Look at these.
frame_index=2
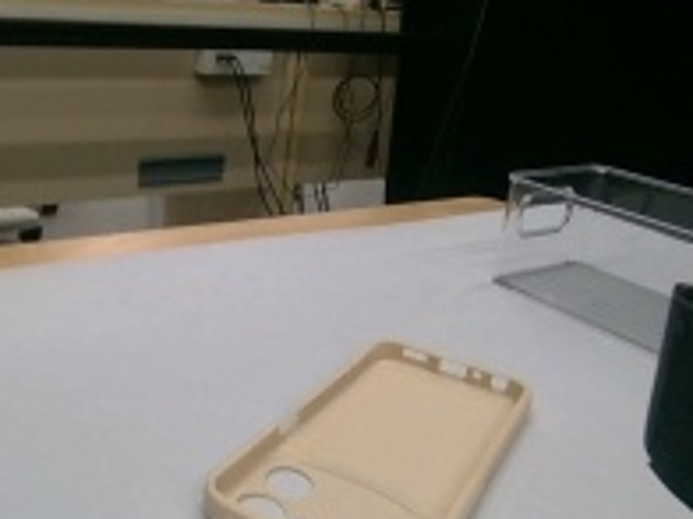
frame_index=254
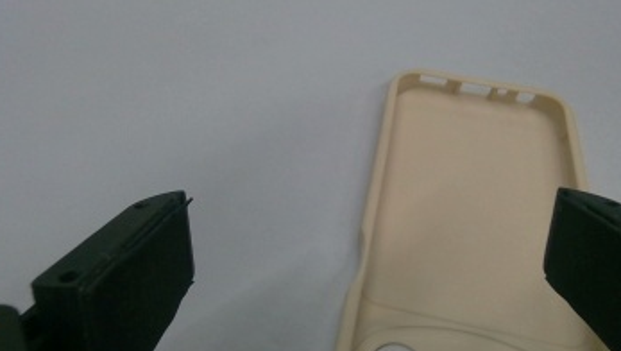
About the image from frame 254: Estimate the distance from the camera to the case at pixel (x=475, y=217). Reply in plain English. The camera is 14.4 cm from the case at pixel (x=475, y=217).
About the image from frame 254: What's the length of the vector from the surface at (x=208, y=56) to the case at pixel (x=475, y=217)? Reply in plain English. I get 14.8 cm.
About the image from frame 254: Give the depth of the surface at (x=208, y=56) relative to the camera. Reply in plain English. 20.0 cm or so.
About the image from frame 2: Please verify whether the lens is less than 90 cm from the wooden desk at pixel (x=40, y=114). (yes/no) No
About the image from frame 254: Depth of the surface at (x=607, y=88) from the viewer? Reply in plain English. Somewhere near 18.5 cm.
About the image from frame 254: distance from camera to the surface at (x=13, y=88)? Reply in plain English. Close to 18.6 cm.
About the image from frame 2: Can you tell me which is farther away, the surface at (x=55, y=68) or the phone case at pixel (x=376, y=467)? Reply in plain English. The more distant is the surface at (x=55, y=68).
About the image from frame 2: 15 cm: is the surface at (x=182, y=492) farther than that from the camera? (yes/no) Yes
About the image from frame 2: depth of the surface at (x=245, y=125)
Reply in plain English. Its depth is about 171.2 cm.
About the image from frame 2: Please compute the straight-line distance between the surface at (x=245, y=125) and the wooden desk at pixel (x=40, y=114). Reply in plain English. It comes to 46.6 cm.
